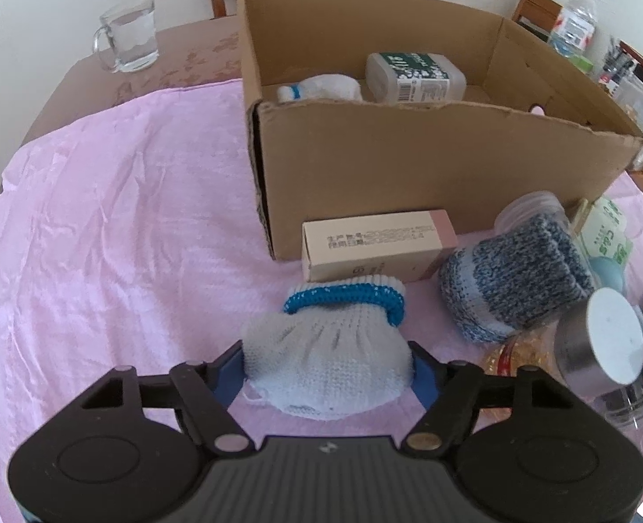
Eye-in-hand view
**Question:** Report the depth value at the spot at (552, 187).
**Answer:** 17.3 centimetres.

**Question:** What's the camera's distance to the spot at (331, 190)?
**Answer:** 14.3 centimetres.

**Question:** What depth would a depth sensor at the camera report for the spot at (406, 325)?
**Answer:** 17.5 centimetres.

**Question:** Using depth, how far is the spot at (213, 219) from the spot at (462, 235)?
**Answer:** 16.6 centimetres.

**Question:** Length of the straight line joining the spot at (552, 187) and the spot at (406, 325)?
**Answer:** 13.6 centimetres.

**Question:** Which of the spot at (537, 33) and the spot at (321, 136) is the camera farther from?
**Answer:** The spot at (537, 33).

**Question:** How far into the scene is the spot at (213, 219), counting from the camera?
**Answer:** 20.5 centimetres.

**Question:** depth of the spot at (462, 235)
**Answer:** 20.7 centimetres.

